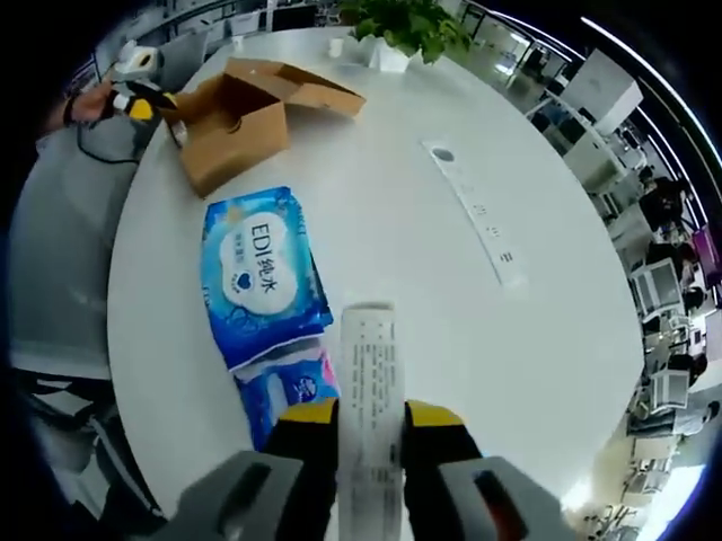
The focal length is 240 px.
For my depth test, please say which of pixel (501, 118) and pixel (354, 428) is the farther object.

pixel (501, 118)

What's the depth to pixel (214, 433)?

6.9 inches

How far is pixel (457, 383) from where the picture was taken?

9.4 inches

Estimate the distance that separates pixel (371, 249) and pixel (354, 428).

8.5 inches

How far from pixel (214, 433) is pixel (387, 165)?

16.4 inches

